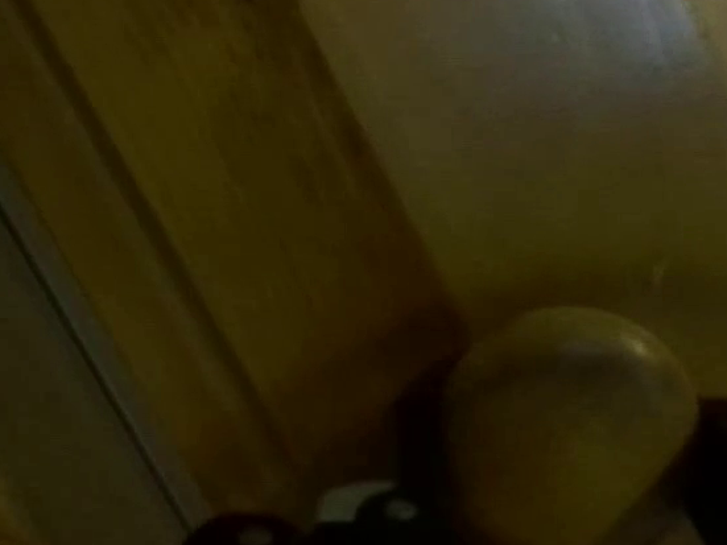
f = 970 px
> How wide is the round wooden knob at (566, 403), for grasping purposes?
37 mm
